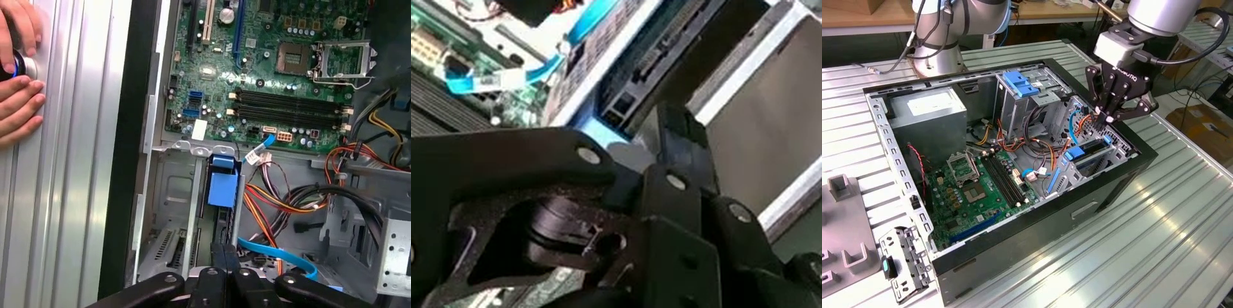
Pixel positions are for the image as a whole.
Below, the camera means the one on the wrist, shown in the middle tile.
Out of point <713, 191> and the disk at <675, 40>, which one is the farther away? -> disk at <675, 40>
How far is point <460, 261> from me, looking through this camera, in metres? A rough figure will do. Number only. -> 0.10
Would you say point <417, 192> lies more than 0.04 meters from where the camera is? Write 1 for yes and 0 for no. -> 1
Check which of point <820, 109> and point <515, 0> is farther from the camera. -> point <820, 109>
